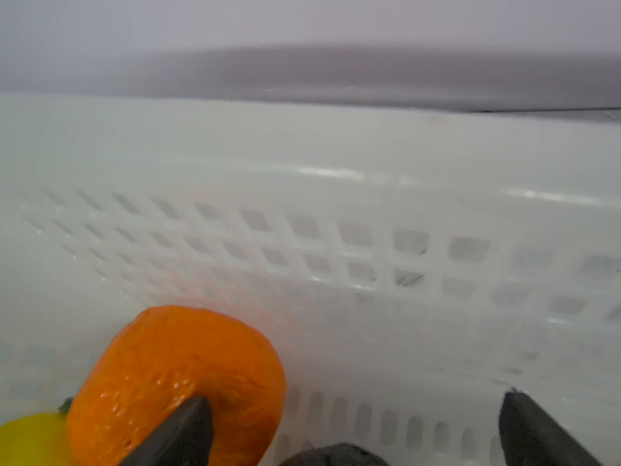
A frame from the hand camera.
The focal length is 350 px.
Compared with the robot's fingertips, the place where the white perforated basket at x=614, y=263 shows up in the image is higher.
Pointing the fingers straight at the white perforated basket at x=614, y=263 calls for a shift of 5 centimeters right and 5 centimeters up.
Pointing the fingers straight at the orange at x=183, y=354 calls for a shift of 5 centimeters left and 1 centimeter up.
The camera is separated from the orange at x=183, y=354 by 10 centimeters.
